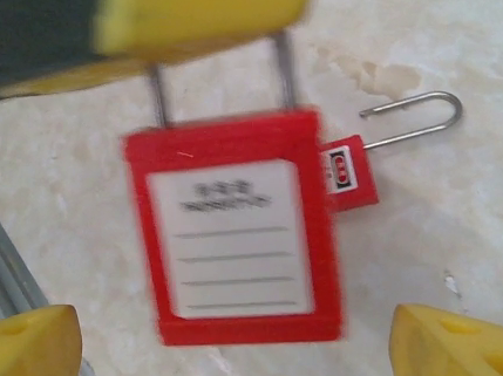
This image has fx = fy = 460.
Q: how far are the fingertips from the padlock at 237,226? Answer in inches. Distance is 1.0 in.
